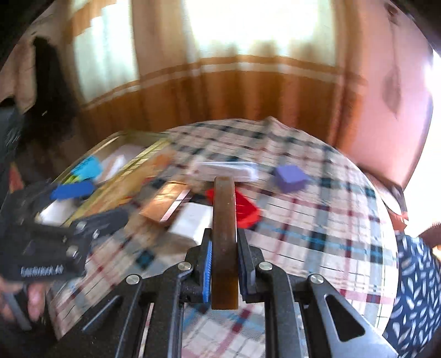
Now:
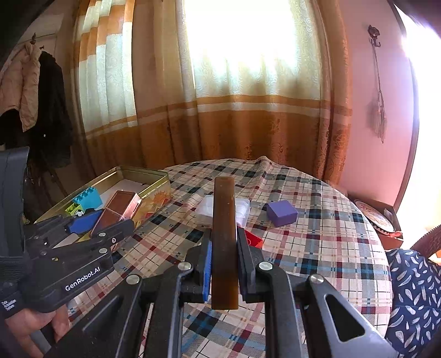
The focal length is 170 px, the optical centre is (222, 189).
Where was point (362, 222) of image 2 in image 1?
[374, 197]
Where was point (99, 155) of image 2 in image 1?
[102, 123]
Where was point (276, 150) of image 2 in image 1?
[286, 111]
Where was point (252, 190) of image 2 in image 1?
[259, 152]
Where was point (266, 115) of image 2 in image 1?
[275, 77]
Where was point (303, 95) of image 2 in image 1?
[315, 60]
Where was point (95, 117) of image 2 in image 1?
[95, 86]
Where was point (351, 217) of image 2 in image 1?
[363, 191]
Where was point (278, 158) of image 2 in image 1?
[288, 120]
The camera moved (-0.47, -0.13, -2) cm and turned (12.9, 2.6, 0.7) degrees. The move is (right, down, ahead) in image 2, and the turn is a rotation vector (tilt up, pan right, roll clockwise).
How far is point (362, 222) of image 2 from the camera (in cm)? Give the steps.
In image 1: (374, 197)
Lens distortion: too large to triangulate
Depth ≈ 20.3 cm
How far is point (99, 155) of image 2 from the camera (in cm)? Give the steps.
In image 1: (102, 123)
Lens distortion: too large to triangulate
Depth ≈ 112.3 cm
